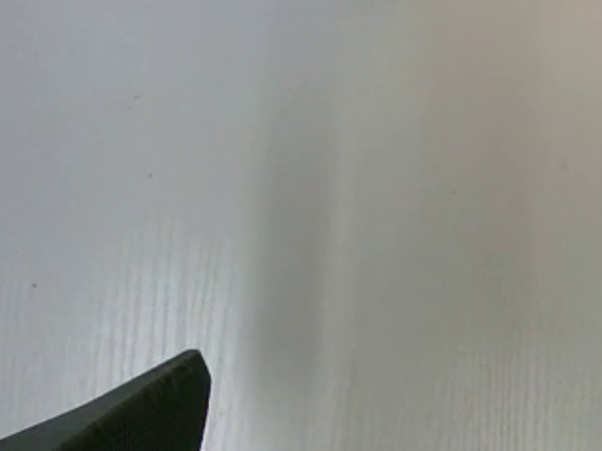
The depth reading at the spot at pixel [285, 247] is 31.4 cm.
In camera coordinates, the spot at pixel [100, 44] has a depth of 32.2 cm.
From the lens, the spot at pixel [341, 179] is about 31.7 cm away.
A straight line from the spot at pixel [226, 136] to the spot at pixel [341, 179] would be 5.0 cm long.
